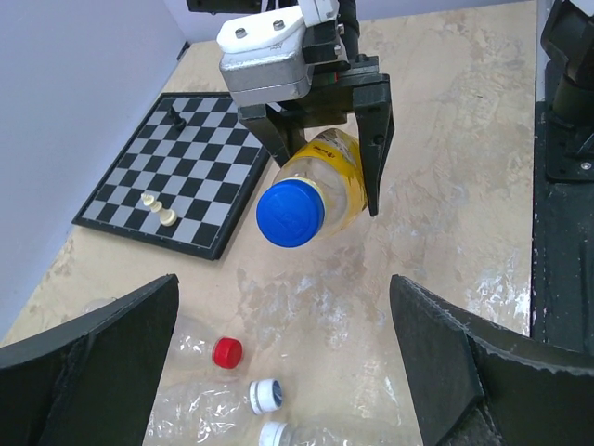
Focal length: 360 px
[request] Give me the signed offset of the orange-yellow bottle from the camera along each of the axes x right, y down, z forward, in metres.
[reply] (0.005, -0.012, 0.167)
